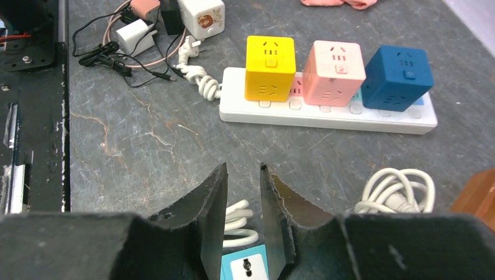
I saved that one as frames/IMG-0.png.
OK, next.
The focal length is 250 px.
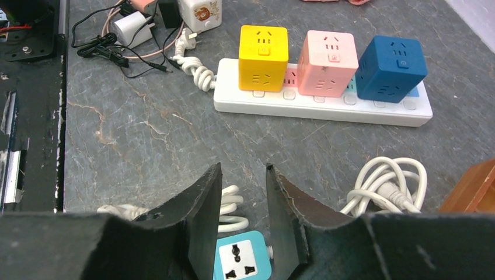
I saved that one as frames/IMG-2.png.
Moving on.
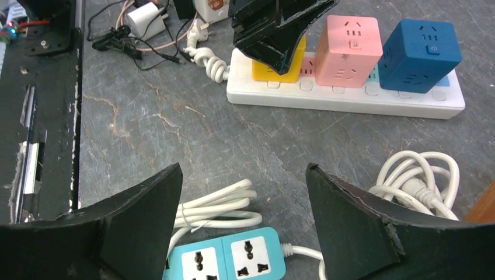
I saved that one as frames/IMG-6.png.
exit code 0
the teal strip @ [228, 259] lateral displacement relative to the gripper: Left by 1.6cm
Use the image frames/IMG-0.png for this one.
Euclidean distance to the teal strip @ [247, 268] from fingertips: 15.6cm
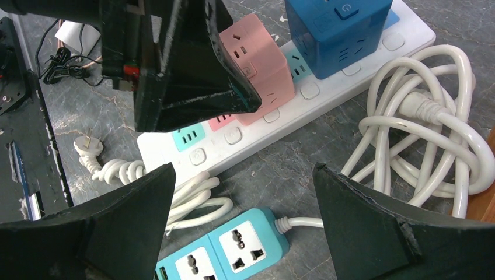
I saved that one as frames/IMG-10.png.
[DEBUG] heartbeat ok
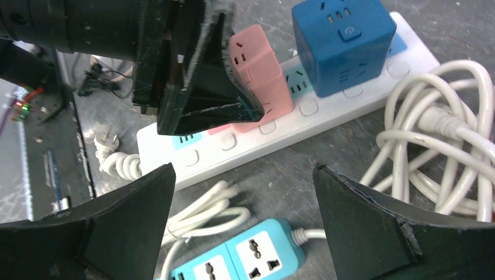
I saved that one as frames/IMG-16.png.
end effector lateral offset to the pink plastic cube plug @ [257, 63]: Right by 1.0cm
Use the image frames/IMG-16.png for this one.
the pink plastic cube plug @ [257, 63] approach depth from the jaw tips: 8.7cm
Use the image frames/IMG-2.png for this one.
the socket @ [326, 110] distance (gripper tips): 22.7cm
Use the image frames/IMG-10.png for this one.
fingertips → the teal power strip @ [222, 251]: 11.0cm
